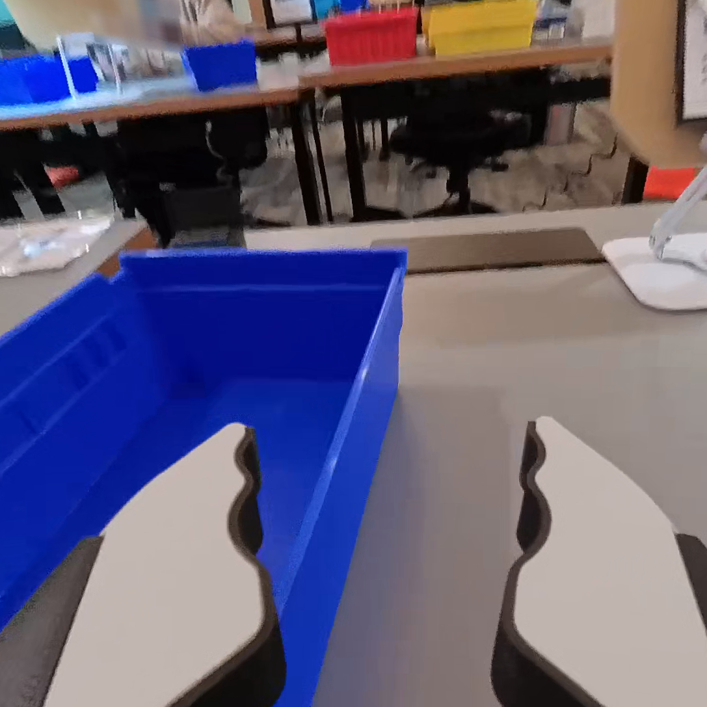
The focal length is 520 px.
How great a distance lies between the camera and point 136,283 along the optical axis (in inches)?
16.06

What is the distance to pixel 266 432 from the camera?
1.222ft

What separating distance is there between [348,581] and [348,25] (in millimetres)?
1758

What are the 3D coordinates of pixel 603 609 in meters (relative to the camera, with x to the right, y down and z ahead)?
(0.036, 0.037, 0.067)

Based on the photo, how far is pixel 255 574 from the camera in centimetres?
7.7

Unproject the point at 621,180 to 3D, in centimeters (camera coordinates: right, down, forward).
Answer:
(156.4, -94.4, 317.0)

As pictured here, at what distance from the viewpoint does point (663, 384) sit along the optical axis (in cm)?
36.8

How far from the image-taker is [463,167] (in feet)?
7.424

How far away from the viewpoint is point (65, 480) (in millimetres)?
327

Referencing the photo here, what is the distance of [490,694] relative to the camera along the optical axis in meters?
0.195

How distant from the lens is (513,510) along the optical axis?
28.3 cm

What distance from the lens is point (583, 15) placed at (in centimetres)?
175.0

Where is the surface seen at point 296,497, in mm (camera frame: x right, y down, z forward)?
(-33, 91, 313)
